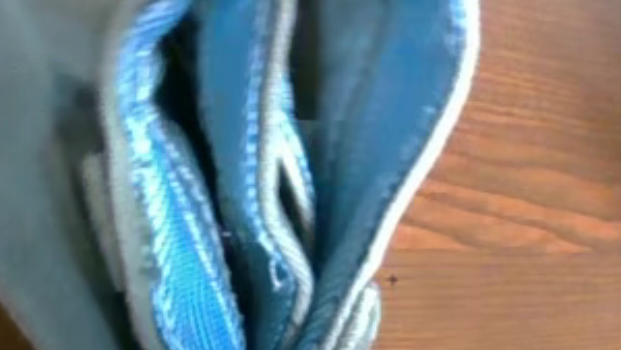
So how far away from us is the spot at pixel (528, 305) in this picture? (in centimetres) Around 40.5 centimeters
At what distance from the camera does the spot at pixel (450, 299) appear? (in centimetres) Around 37.3 centimeters
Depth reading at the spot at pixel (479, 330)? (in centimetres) Around 38.0 centimeters
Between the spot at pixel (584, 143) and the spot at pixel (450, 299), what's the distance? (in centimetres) Around 16.5 centimeters
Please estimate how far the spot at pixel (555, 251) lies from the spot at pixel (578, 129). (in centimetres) Around 9.0 centimeters
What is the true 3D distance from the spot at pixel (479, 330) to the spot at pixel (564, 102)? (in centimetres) Around 17.5 centimeters
